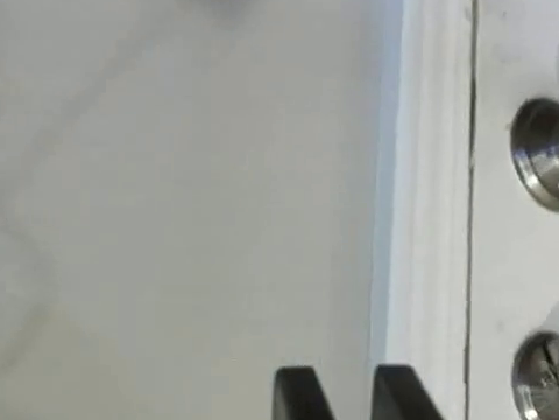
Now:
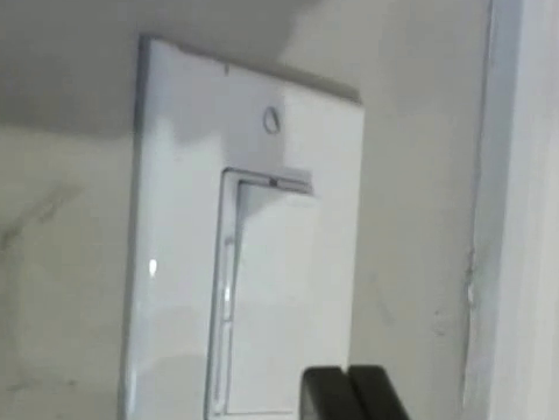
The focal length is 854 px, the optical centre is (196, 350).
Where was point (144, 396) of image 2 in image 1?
out of view
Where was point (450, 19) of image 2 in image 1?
out of view
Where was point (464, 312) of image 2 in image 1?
out of view
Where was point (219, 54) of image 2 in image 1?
out of view
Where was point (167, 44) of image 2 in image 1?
out of view
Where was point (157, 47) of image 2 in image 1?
out of view
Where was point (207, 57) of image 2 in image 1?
out of view
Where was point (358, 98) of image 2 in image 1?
out of view
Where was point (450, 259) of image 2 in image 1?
out of view
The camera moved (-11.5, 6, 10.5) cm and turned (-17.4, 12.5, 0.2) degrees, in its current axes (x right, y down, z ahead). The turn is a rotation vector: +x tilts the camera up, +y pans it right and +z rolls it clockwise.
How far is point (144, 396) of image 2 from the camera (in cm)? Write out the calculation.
In image 1: out of view, so can't triangulate
Estimated depth: about 21.5 cm
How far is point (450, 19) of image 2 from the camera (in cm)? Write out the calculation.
In image 1: out of view, so can't triangulate
Estimated depth: about 28.8 cm
